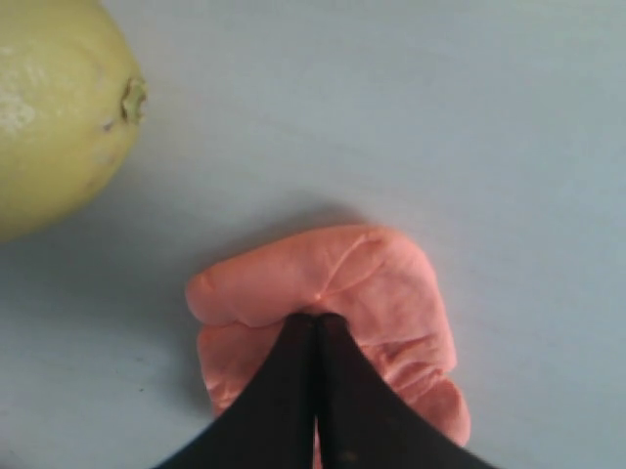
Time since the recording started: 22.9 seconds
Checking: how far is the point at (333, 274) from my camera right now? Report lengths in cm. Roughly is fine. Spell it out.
Twelve centimetres
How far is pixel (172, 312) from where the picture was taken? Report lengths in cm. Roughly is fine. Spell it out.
Fourteen centimetres
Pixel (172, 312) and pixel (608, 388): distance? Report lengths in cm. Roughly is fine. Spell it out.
Twelve centimetres
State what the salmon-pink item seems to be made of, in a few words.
Soft fabric
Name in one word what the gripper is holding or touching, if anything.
Cloth
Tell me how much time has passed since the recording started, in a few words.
22.9 seconds
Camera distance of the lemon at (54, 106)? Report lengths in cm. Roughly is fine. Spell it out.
Eight centimetres
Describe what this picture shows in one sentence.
A dark gripper reaches over a crumpled salmon-pink cloth on a pale grey surface, with part of a yellow, lemon-like fruit at the top left.
